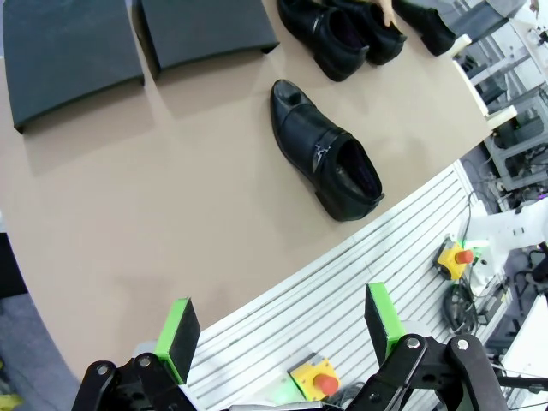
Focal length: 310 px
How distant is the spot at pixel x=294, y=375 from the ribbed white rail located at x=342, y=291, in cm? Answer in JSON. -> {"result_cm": 21.3}
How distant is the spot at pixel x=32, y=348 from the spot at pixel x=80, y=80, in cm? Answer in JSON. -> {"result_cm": 117.9}
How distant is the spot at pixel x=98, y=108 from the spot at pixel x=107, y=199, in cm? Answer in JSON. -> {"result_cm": 15.4}
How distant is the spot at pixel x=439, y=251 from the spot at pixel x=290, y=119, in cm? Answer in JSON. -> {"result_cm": 59.0}
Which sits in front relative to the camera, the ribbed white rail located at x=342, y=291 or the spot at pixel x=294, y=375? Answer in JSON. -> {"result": "spot at pixel x=294, y=375"}
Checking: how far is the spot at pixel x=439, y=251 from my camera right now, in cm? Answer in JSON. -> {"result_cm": 78.7}
